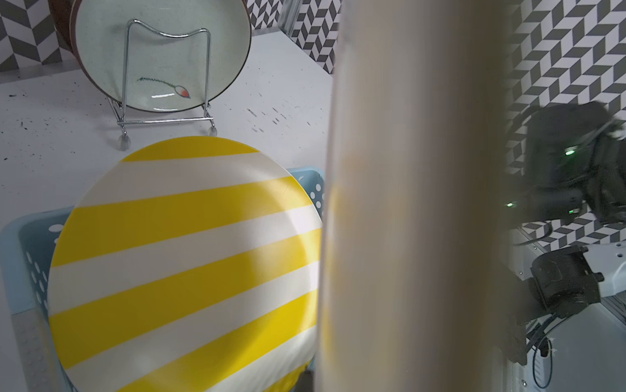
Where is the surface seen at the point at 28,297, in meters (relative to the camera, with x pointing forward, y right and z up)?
(0.191, -0.205, -0.068)

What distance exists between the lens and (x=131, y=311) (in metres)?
0.218

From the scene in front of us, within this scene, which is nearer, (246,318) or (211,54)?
(246,318)

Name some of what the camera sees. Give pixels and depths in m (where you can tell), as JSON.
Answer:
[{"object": "flowered plate", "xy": [159, 42], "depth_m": 0.314}, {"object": "wire stand", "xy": [126, 78]}]

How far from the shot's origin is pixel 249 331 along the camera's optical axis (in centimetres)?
26.3

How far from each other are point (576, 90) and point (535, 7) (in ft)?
0.544

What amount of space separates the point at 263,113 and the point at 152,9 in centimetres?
25.7

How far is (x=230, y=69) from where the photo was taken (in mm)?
390

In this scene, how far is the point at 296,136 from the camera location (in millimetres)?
540

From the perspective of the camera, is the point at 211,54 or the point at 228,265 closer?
the point at 228,265

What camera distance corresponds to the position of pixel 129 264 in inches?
8.88

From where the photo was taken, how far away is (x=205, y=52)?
354 millimetres

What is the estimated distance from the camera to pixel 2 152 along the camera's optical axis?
294mm

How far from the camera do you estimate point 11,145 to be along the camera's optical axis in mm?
301

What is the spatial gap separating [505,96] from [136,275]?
262mm

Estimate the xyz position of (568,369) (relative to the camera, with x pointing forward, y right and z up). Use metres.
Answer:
(0.493, 0.446, -0.284)

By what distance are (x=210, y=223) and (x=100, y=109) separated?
25.5 centimetres

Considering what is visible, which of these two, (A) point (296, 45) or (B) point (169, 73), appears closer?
(B) point (169, 73)
